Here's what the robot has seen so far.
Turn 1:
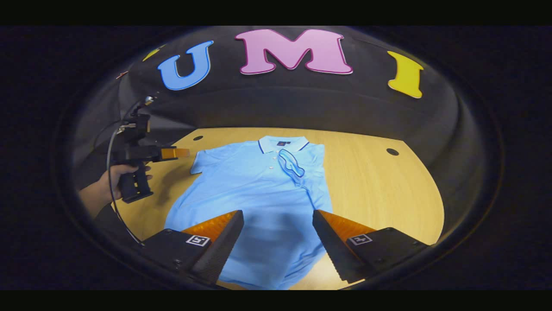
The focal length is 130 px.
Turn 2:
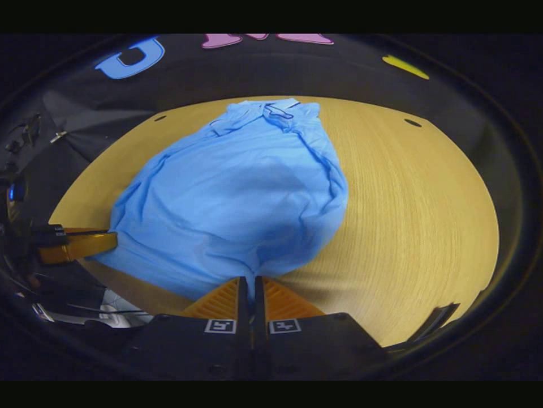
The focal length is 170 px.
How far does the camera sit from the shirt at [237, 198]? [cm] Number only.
21
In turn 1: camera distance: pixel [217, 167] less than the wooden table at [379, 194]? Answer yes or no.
No.
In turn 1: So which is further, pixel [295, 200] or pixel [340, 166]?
pixel [340, 166]
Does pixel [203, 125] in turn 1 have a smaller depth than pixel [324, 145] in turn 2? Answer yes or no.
No.
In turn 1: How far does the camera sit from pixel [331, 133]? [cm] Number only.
53
